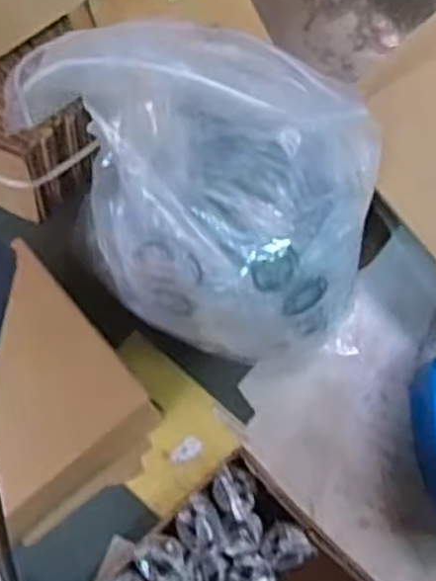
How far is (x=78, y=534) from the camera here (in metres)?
0.59

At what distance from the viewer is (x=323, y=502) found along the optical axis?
0.58m

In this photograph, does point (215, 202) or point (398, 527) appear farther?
point (398, 527)

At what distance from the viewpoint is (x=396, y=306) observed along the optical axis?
0.62 m

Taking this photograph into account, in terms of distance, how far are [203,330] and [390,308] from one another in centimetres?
17.0

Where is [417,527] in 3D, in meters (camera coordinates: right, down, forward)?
(0.150, 0.177, 0.574)

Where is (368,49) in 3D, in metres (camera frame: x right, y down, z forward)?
(0.138, -0.219, 0.705)

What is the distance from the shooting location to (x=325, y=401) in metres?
0.60

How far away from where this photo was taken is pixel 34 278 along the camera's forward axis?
0.52 metres

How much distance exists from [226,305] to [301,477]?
0.532ft

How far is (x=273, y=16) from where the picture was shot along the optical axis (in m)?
0.70

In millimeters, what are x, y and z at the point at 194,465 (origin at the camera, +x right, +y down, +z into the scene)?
(-17, 134, 596)

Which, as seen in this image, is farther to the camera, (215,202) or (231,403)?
(231,403)

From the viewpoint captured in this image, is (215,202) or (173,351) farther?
(173,351)

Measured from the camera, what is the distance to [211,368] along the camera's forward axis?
0.61m

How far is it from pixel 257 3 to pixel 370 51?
0.366 feet

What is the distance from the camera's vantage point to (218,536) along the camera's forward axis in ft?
1.64

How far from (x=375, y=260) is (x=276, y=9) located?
0.25m

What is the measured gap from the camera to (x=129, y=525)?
59.0 cm

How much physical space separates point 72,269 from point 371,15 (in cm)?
35.6

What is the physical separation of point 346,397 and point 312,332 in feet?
0.20
